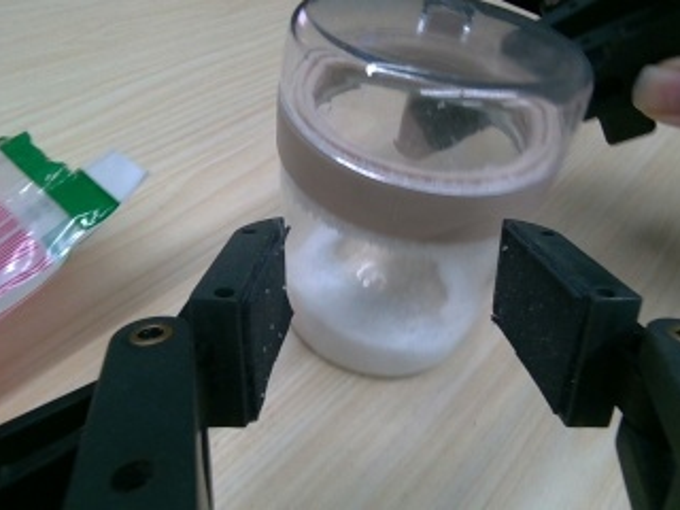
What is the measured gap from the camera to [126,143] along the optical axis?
24.6cm

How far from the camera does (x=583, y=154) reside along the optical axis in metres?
0.273

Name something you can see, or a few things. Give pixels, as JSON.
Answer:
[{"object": "tan band", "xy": [396, 211]}, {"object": "clear domed lid", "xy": [440, 64]}]

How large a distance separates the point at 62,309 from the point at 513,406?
0.567 ft

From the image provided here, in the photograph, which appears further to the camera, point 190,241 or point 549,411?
point 190,241

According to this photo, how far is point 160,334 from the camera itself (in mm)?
73

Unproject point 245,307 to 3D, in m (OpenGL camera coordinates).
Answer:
(-0.015, -0.008, -0.075)

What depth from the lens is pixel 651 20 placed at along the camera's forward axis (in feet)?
0.459

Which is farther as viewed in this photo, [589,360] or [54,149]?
[54,149]

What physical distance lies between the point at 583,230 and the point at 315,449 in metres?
0.172

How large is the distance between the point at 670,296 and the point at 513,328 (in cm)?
15.7

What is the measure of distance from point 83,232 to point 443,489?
0.431 ft

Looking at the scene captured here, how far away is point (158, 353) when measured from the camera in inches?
2.63

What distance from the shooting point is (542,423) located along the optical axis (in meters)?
0.162

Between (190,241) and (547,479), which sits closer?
(547,479)

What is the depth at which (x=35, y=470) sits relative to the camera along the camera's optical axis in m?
0.060

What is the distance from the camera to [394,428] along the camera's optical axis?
15.8 cm

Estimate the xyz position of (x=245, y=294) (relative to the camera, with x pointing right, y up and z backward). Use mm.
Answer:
(-15, -6, -77)
